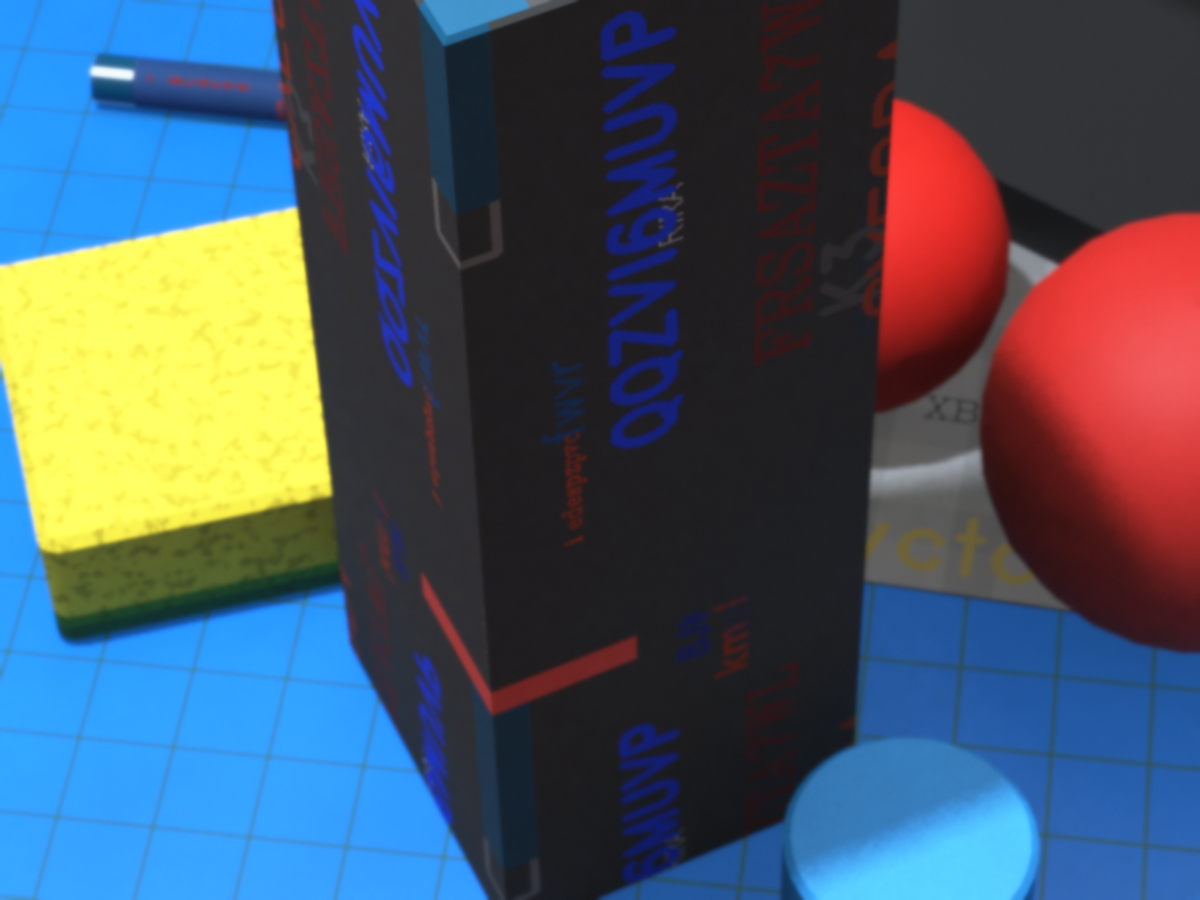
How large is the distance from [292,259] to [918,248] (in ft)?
0.397

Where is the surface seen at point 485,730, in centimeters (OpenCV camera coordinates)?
(-1.9, 4.5, 58.3)

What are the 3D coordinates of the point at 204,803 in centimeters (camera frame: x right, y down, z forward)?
(-7.1, 6.3, 64.5)

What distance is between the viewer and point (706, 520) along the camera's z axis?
0.562 meters

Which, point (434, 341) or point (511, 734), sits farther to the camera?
point (511, 734)

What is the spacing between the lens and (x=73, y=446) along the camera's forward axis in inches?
25.99

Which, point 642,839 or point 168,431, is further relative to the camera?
point 168,431

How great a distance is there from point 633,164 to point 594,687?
117mm

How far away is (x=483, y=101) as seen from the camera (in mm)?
472

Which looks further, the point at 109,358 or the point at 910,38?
the point at 910,38

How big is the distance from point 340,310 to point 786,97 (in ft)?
0.340

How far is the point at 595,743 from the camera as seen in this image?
0.593 metres

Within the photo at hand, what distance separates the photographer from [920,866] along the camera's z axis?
57.8 cm

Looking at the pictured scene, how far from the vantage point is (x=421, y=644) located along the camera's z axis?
0.606 metres

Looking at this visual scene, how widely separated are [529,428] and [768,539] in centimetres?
6.3

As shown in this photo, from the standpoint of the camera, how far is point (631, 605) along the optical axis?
0.569m

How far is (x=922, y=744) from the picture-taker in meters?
0.593
